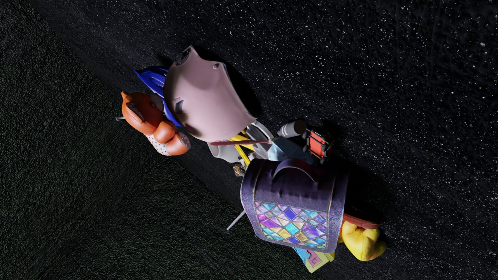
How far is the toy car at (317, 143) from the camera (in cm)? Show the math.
Edge pixels: (320, 128), (320, 163)
Actual size ~ 6.6 cm
Size in the image = 163 - 128 = 35 px
Focal length ~ 360 px
Distance from the camera = focal length * actual size / size in the image = 360 * 6.6 / 35 = 67.9 cm
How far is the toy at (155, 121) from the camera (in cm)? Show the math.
Edge pixels: (121, 93), (190, 148)
Actual size ~ 20.1 cm
Size in the image = sqrt((190 - 121)**2 + (148 - 93)**2) = 88 px
Distance from the camera = focal length * actual size / size in the image = 360 * 20.1 / 88 = 82.2 cm
